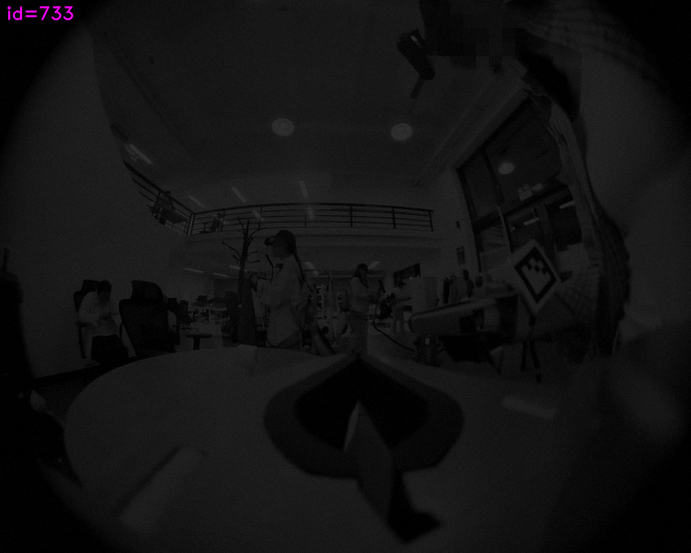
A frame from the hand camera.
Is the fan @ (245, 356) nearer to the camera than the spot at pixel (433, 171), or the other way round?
Pretty sure it's the fan @ (245, 356).
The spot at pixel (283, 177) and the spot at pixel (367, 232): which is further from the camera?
The spot at pixel (283, 177) is farther.
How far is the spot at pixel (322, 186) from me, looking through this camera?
5.0 metres.
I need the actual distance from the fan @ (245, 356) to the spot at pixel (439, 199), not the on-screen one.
Estimated: 5.1 metres.
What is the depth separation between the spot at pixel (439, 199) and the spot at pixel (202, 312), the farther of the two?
Estimated 0.8 metres.
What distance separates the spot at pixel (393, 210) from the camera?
I'd say 4.2 metres.
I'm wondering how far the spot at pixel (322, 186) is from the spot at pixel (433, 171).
I'd say 3.4 metres.
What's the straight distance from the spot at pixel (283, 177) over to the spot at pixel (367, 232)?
Somewhere around 3.4 metres.
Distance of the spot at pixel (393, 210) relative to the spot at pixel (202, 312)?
Somewhere around 7.3 metres.
